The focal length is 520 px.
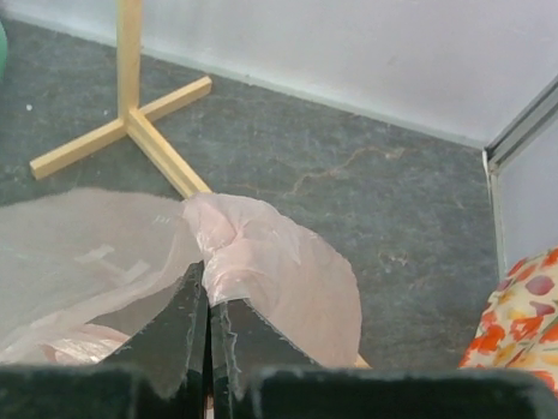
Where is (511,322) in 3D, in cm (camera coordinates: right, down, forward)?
(22.4, 11.0, 53.2)

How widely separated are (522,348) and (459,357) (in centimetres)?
17.0

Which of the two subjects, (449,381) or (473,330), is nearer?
(449,381)

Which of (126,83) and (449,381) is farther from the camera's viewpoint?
(126,83)

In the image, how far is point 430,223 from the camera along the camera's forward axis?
70.9 cm

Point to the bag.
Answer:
(10, 268)

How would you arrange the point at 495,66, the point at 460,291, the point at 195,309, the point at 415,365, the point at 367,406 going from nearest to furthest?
the point at 367,406, the point at 195,309, the point at 415,365, the point at 460,291, the point at 495,66

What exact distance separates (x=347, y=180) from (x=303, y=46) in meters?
0.20

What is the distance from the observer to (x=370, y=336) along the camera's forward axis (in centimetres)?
60.1

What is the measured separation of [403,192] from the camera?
2.383ft

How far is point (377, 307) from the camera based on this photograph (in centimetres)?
62.3

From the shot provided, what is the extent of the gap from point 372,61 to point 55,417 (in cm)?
75.7

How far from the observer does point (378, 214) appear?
0.69 meters

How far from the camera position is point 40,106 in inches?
25.43

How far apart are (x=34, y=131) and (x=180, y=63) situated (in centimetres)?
23.6

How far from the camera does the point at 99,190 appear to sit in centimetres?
58.9

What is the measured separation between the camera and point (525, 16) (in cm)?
66.4

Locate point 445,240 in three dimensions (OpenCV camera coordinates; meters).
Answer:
(0.213, 0.041, 0.702)
